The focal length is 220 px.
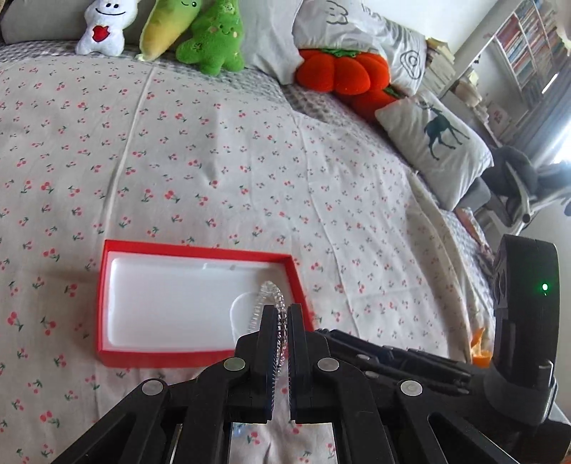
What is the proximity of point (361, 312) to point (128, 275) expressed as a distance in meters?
0.289

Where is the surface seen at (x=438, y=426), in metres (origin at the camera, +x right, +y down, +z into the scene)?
(0.042, 0.051, 0.049)

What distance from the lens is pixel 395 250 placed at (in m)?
0.468

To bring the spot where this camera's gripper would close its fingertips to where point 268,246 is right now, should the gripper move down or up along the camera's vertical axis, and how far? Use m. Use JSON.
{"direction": "up", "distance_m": 0.027}

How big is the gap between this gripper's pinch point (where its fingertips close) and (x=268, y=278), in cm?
13.1

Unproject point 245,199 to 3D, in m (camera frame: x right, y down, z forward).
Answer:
(-0.055, -0.055, 0.350)

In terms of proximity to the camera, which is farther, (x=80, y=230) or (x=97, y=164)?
(x=97, y=164)

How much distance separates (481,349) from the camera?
380 millimetres

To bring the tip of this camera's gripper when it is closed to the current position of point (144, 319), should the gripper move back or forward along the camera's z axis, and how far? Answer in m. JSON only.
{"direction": "forward", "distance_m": 0.051}

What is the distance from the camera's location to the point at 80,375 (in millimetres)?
145

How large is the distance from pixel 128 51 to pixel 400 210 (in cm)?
71.7

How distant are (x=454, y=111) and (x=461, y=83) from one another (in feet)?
0.704

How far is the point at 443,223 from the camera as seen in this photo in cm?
53.7

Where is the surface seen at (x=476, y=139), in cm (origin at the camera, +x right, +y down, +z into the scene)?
(65.3, -34.7, 68.0)

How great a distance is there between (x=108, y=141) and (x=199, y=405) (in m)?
0.359

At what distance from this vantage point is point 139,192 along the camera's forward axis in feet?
0.871

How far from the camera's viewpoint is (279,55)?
2.034ft

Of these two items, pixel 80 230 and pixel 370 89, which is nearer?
pixel 80 230

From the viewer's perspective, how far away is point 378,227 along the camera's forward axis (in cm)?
48.5

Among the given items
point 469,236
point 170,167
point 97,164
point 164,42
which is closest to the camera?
point 97,164

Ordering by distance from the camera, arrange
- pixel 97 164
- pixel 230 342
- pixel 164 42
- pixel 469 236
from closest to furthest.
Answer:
pixel 230 342, pixel 97 164, pixel 164 42, pixel 469 236

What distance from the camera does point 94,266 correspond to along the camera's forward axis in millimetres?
204

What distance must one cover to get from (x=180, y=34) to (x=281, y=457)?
74.3 centimetres

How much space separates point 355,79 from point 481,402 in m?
0.825

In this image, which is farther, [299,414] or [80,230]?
[80,230]

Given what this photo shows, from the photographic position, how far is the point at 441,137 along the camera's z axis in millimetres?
689

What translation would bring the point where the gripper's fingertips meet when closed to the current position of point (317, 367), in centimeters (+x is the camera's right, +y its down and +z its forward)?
(1.0, 0.5, -5.5)
